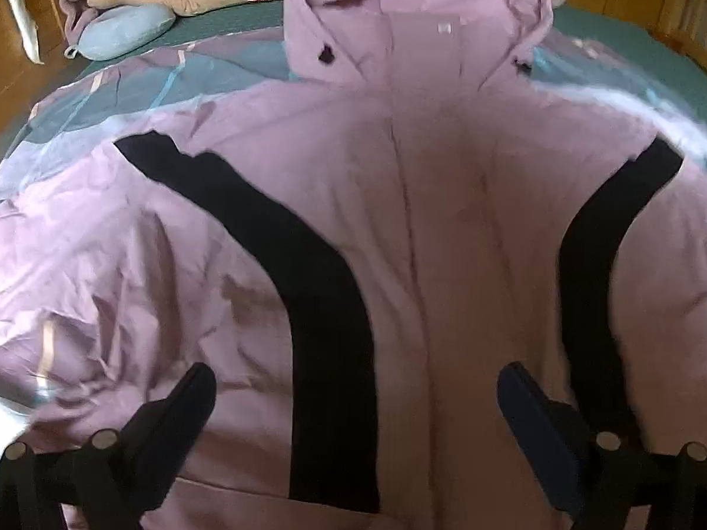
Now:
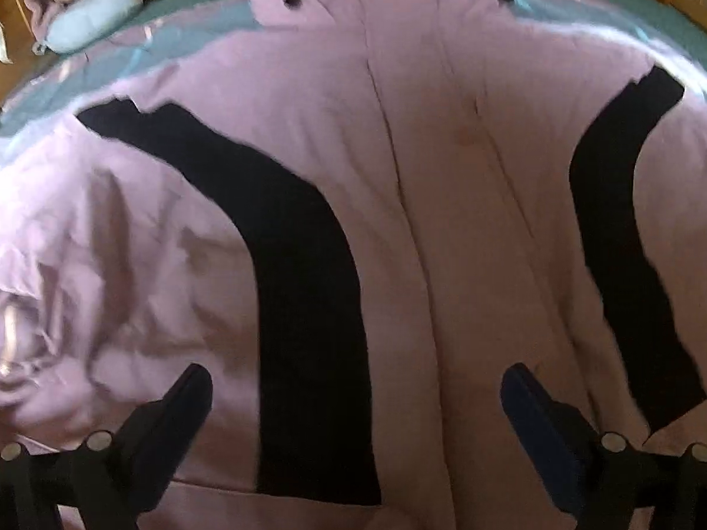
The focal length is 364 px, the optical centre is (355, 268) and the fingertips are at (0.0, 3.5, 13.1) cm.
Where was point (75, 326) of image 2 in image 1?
[133, 358]
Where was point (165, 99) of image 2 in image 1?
[204, 145]
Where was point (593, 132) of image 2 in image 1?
[586, 210]
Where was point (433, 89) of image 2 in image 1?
[448, 161]
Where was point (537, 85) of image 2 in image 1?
[542, 160]
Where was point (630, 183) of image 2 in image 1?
[612, 260]
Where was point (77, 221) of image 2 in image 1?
[129, 261]
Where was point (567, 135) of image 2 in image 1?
[563, 213]
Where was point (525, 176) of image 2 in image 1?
[519, 251]
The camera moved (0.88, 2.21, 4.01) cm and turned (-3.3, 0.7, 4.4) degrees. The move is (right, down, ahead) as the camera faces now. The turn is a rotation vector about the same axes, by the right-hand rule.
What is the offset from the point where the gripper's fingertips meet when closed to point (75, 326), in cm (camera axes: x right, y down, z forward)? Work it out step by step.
Match in image 1: (133, 358)
Lens distortion: too large to triangulate
Depth ≈ 13.6 cm
Right of the camera ≈ -13.6 cm
Down from the camera ≈ 2.8 cm
From the fingertips = (right, down, depth) - fingertips = (-13.6, 2.8, 13.6) - (0.0, 3.5, 13.1) = (-13.6, -0.7, 0.5) cm
Is that point where the fingertips would close? no
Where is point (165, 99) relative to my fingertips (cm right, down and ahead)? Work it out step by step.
Match in image 1: (204, 145)
Lens distortion: too large to triangulate
Depth ≈ 25.1 cm
Right of the camera ≈ -16.0 cm
Down from the camera ≈ -14.2 cm
From the fingertips = (right, down, depth) - fingertips = (-16.0, -14.2, 25.1) - (0.0, 3.5, 13.1) = (-16.0, -17.7, 12.0) cm
Is that point where the fingertips would close? no
